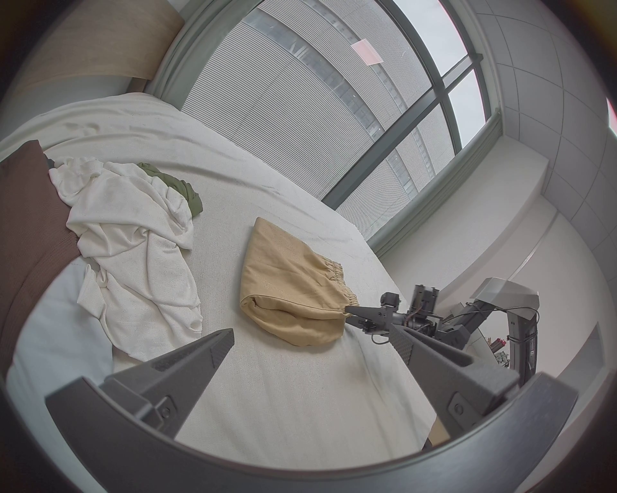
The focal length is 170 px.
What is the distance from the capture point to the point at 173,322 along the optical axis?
0.139 meters

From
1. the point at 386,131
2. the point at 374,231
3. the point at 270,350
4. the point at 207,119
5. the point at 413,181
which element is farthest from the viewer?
the point at 374,231

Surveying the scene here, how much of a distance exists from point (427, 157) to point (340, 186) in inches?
38.08

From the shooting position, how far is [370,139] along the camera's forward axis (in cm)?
120.6

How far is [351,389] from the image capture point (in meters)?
0.244

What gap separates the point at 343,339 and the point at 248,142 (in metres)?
1.196

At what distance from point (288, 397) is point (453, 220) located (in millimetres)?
2207

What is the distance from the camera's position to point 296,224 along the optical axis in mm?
592

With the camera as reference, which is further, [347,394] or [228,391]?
[347,394]

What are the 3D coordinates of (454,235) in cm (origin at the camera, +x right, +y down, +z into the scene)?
(162.0, -12.4, 146.9)

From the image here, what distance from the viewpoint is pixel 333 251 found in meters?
0.660

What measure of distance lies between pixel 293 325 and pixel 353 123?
1.413 metres

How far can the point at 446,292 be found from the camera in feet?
5.072

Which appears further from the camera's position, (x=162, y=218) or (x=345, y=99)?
(x=345, y=99)

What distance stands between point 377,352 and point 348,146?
54.47 inches

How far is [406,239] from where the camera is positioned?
6.012 ft

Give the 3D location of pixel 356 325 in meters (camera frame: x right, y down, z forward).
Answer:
(0.106, 0.173, 0.335)

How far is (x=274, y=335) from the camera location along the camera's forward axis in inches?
9.36

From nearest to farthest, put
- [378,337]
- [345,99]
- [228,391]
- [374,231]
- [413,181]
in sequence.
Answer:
1. [228,391]
2. [378,337]
3. [345,99]
4. [413,181]
5. [374,231]

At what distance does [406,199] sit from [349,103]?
112.0 cm

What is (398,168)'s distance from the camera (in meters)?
1.325

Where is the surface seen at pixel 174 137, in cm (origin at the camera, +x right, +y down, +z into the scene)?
(-44.9, -37.1, 39.9)

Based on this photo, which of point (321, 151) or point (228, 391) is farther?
point (321, 151)
